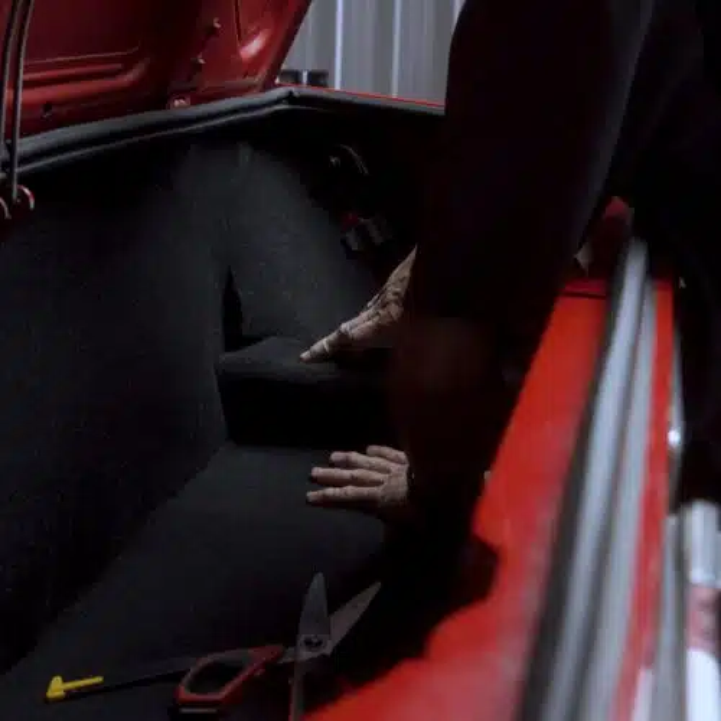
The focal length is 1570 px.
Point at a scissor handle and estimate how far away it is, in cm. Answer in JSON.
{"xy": [225, 678], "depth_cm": 118.2}
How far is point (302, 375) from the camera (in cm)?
172.7
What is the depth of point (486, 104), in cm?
93.5
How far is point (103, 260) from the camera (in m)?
1.475
